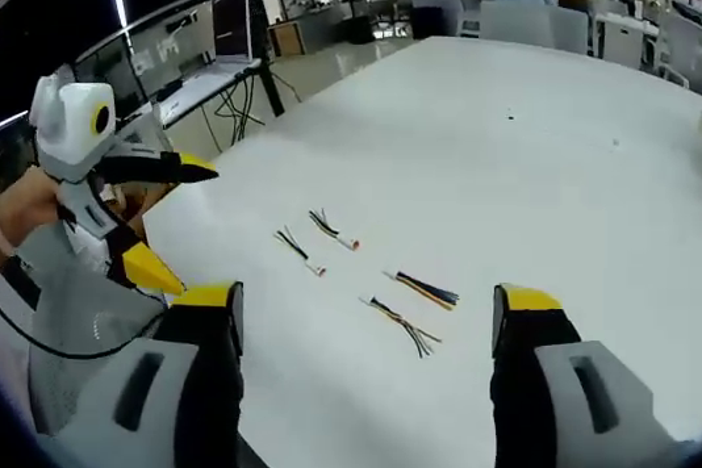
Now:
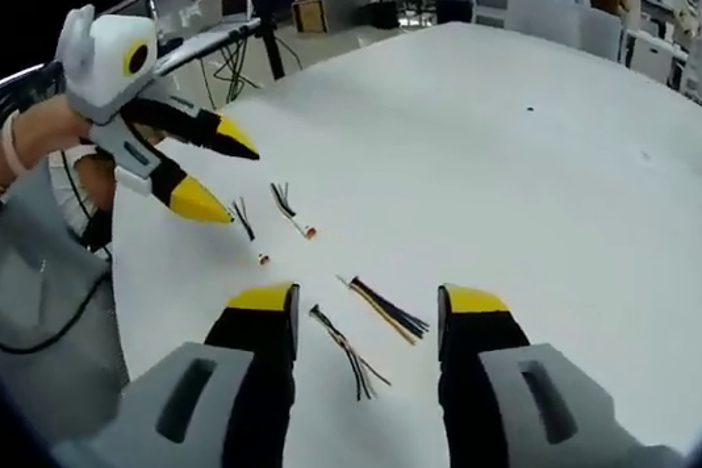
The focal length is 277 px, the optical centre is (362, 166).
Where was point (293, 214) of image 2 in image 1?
[337, 233]
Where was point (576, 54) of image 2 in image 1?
[551, 54]
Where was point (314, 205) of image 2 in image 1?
[355, 222]
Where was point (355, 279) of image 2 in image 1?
[399, 273]
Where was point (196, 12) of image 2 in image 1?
[173, 45]
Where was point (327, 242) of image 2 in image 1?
[370, 249]
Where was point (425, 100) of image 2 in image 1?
[422, 121]
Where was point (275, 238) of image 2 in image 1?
[325, 254]
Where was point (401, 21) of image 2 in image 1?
[376, 34]
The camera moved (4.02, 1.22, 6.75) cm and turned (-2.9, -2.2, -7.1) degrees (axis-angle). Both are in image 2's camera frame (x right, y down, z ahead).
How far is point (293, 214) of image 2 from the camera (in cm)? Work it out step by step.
In image 1: (337, 233)
Lens distortion: small
Without the rotation = (337, 233) rotated by (2.9, 2.2, 7.1) degrees = (341, 215)
Shift in x = 341 - 293 = 48 px
Pixels from centre = 341 - 362 = -21 px
Depth = (focal length × move right - pixels from centre × move ahead) / shift = (277 × 4.02 - (-21) × 6.75) / 48 = (1113.54 - (-141.75)) / 48 = 1255.29 / 48 = 26.2 cm
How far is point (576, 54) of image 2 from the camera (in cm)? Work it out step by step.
In image 1: (551, 54)
Lens distortion: too large to triangulate
Estimated depth ≈ 59.3 cm
